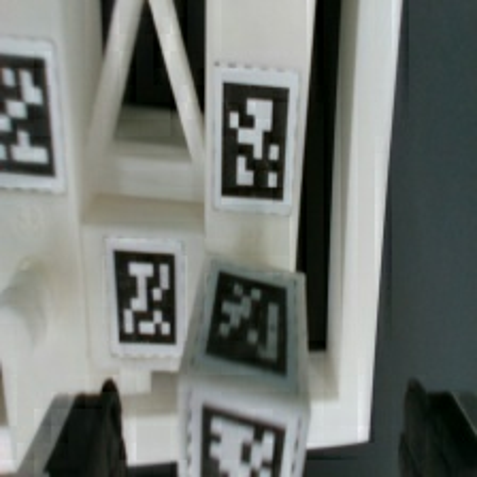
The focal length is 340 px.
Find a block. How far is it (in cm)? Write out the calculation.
Position in the image: (243, 407)
Opposite edges: (182, 367), (305, 367)
Size in pixels = 305 - 182 = 123 px
True size ≈ 3.0 cm
Distance = focal length × true size / size in pixels = 340 × 3.0 / 123 = 8.3 cm
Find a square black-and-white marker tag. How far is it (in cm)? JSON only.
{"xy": [30, 135], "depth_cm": 10.3}
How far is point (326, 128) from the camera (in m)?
0.201
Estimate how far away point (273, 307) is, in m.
0.093
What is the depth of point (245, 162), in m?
0.106
